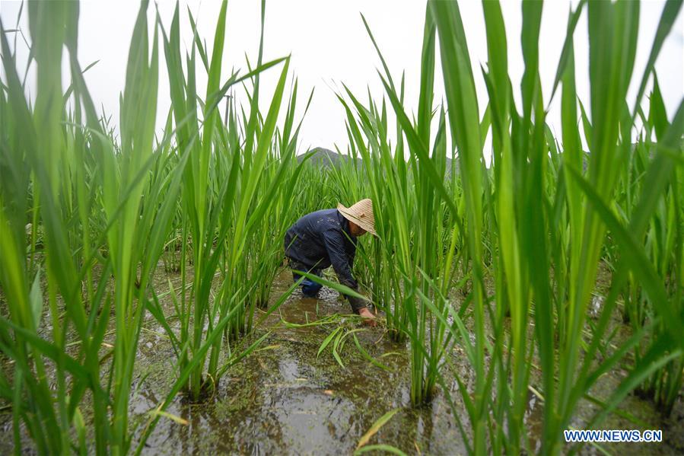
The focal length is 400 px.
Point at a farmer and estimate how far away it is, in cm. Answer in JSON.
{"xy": [330, 247], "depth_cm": 307.8}
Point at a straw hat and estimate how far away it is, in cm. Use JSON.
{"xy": [360, 215], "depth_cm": 280.9}
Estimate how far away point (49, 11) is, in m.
1.017
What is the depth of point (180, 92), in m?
1.390
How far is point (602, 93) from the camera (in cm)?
98.7
